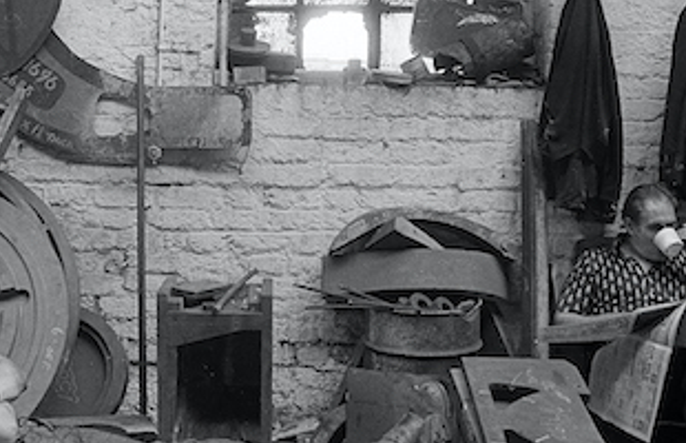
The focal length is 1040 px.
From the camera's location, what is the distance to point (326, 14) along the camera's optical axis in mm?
5462

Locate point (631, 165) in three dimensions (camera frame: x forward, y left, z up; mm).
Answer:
(5143, -1370, 272)

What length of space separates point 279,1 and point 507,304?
196 cm

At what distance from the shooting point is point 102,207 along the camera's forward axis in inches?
196

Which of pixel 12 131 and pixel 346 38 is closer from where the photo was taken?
pixel 12 131

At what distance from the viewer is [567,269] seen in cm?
516

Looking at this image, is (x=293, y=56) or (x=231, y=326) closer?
(x=231, y=326)

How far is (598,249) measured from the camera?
4.77 meters

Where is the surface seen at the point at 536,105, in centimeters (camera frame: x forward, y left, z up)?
(512, -92, 56)

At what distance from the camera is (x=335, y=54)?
5.47 metres

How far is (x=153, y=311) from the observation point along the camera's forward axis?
16.5 feet

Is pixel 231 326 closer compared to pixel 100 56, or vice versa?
pixel 231 326

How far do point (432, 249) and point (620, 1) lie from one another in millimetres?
1552

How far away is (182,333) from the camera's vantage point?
4.11 metres

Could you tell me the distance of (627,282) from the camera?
4619mm

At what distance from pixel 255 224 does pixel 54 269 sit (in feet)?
3.34

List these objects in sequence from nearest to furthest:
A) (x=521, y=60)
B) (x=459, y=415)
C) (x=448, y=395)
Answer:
(x=459, y=415), (x=448, y=395), (x=521, y=60)

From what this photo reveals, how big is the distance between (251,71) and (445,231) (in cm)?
120

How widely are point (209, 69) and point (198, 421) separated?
168 cm

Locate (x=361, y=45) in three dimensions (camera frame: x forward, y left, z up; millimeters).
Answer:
(5474, -95, 922)

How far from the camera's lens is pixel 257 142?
503cm

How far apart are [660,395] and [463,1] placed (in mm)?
2173

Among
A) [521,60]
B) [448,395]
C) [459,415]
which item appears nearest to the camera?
[459,415]
